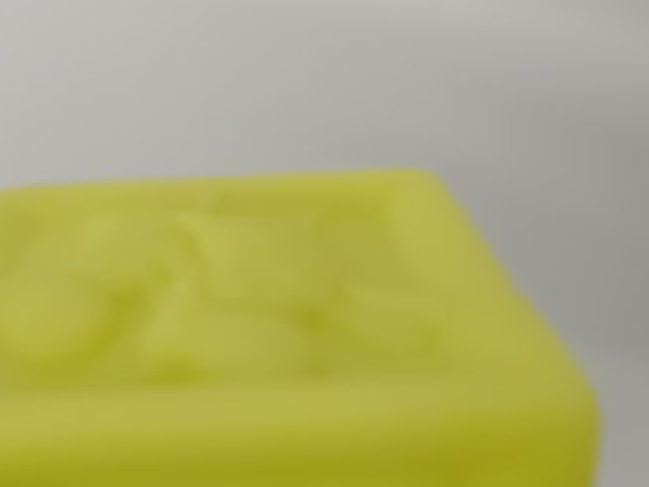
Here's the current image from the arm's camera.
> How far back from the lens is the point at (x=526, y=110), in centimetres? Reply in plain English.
Looks like 31 cm.
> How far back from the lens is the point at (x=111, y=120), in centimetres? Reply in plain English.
That's 30 cm.
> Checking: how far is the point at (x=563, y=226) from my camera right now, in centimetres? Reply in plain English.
It's 32 cm away.
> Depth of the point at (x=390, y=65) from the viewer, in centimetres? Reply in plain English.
The camera is 30 cm from the point at (x=390, y=65).
